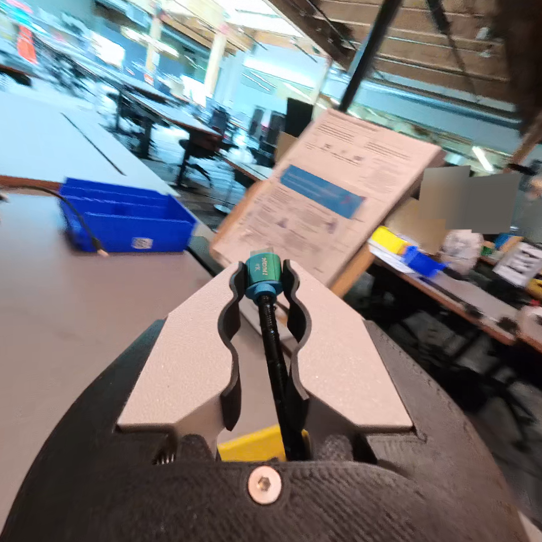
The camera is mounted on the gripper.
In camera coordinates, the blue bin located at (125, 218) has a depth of 0.656 m.
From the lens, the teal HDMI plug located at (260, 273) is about 0.138 m away.
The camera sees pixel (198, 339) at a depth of 0.084 m.
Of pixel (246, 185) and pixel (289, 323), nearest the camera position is pixel (289, 323).
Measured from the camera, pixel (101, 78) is 4.265 m away.
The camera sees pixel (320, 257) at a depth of 0.576 m.
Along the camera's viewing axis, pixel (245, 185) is 2.542 m out.
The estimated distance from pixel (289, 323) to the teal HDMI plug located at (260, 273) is 0.035 m.
